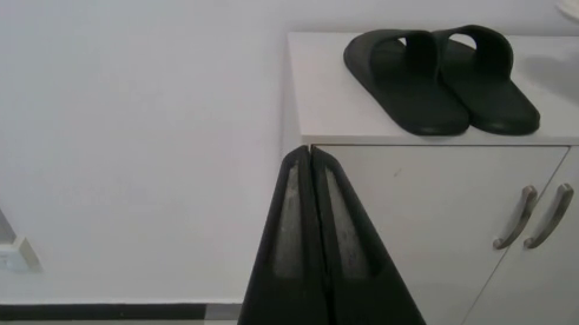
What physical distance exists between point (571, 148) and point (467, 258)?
0.520 ft

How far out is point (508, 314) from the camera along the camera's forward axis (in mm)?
529

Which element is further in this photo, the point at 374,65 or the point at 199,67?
the point at 199,67

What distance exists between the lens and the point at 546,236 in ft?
1.347

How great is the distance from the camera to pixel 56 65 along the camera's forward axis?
0.545 meters

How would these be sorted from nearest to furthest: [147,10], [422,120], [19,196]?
[422,120] < [147,10] < [19,196]

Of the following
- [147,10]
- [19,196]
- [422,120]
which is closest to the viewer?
[422,120]

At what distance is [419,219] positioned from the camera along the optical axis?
0.389 m

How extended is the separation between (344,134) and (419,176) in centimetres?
8.9

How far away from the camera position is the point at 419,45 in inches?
15.76

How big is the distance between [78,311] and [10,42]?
635mm

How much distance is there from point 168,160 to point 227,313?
0.462 m

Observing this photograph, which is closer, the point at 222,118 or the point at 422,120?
the point at 422,120

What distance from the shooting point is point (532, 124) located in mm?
337

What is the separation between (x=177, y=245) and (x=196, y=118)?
0.989 feet

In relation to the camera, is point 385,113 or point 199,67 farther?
point 199,67

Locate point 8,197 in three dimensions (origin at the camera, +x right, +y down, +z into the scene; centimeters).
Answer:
(-51.1, 6.3, 67.3)

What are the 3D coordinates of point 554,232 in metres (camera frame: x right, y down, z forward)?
(0.291, 0.077, 0.424)

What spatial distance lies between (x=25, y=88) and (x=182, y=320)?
0.625 metres

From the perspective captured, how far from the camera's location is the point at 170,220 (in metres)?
0.731

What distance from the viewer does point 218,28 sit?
536 millimetres

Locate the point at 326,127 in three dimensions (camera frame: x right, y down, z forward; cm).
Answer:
(2.9, -2.8, 31.8)

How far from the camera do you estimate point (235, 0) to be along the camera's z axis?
1.700 feet
